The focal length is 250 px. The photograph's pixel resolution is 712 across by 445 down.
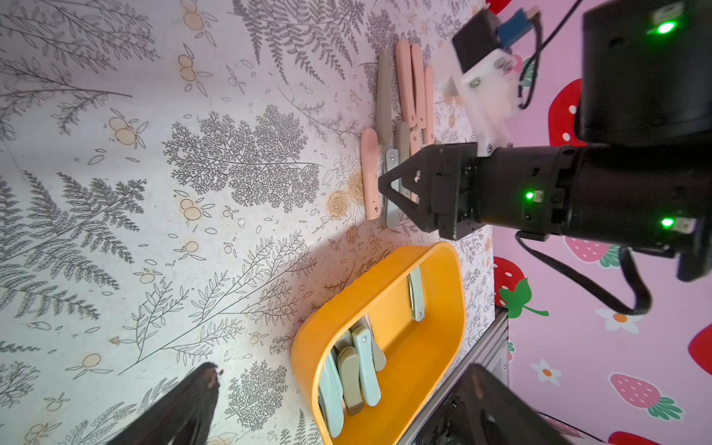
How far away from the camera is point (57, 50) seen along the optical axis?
14.5 centimetres

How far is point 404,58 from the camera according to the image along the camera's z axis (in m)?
0.32

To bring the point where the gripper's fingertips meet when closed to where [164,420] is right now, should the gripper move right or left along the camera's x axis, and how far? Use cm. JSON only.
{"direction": "left", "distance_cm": 4.8}

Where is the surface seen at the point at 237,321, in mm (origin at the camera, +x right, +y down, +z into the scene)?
(-97, 75, 221)

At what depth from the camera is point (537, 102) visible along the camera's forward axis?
1.604 feet

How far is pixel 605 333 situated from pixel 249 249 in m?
0.71

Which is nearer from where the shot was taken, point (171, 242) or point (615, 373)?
point (171, 242)

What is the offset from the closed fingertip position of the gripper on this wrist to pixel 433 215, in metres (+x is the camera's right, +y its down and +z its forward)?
(0.070, -0.062, 0.106)

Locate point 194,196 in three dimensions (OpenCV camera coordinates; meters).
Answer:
(-0.118, -0.025, 0.193)

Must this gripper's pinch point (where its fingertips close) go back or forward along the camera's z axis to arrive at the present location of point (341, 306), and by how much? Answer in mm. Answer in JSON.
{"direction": "forward", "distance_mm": 155}

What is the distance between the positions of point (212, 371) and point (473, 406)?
0.09 meters

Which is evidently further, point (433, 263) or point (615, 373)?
point (615, 373)

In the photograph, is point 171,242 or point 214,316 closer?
point 171,242

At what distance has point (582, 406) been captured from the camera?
576mm

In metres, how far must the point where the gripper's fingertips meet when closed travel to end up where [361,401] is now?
0.24

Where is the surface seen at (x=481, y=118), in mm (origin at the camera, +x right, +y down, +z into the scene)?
(94, -74, 174)

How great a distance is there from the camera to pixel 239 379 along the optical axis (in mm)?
226

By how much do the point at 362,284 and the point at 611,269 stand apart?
53.2 cm

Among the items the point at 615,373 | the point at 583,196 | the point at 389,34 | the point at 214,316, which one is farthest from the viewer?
the point at 615,373

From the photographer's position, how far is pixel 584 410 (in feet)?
1.89

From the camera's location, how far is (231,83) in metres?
0.20

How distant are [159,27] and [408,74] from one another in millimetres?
264

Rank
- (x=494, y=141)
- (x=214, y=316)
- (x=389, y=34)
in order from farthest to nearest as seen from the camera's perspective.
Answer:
(x=389, y=34) > (x=214, y=316) > (x=494, y=141)

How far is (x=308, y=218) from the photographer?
0.845 feet

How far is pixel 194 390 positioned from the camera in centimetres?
7.6

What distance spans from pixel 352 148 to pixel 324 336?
190 mm

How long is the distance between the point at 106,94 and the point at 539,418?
0.26m
